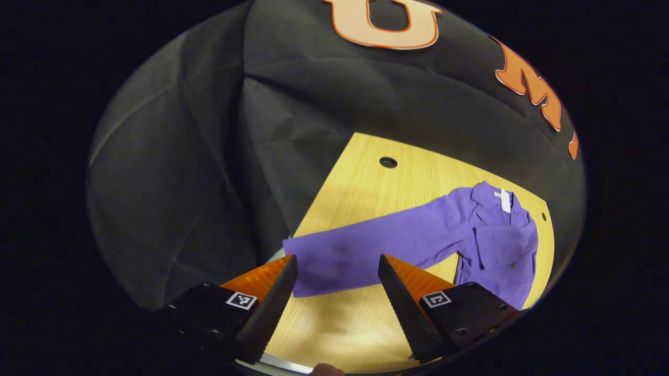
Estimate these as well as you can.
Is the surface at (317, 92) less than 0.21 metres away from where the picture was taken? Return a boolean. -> false
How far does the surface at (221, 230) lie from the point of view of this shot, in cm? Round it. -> ~53 centimetres
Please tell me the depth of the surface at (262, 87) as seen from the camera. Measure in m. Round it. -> ~0.50 metres
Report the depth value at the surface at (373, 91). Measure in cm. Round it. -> ~44 centimetres
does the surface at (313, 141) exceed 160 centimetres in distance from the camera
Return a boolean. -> false
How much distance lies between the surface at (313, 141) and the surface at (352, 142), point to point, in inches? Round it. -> ~9 inches
